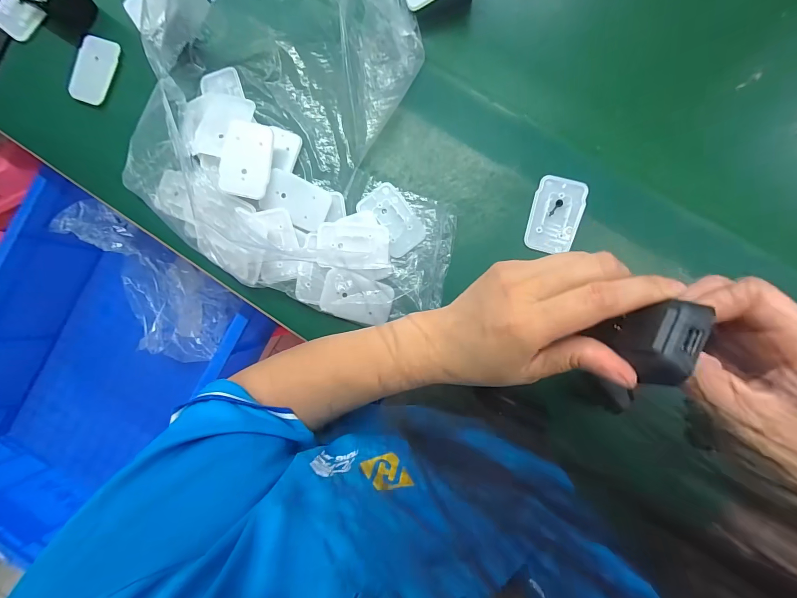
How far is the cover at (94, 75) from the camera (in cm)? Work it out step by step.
Endpoints: (103, 38), (84, 103)
Actual size ≈ 7.3 cm
Size in the image = √((103 - 84)² + (103 - 38)²) = 68 px
Focal length ≈ 350 px
Distance from the camera = focal length · actual size / size in the image = 350 · 7.3 / 68 = 37.6 cm
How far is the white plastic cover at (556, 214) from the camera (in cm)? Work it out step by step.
Endpoints: (566, 178), (546, 253)
Actual size ≈ 7.3 cm
Size in the image = √((566 - 546)² + (253 - 178)²) = 78 px
Distance from the camera = focal length · actual size / size in the image = 350 · 7.3 / 78 = 32.8 cm
